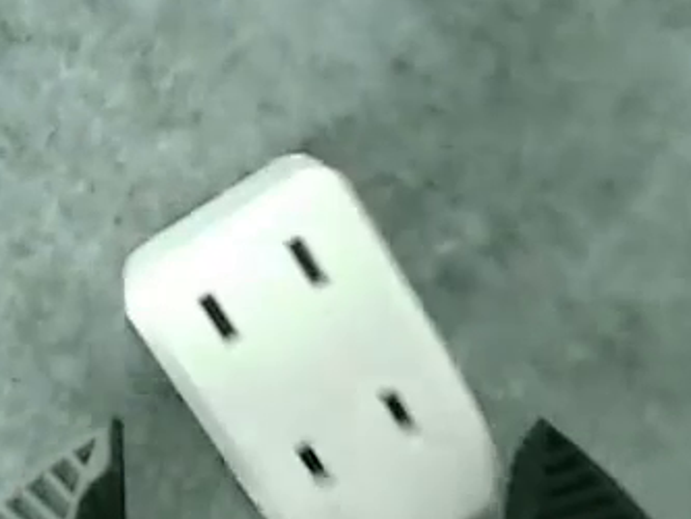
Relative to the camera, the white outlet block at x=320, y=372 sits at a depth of 111 millimeters.
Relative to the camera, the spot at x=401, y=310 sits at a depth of 112 millimeters.
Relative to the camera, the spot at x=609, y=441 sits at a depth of 150 millimeters.
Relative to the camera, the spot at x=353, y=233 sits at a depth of 109 millimeters.
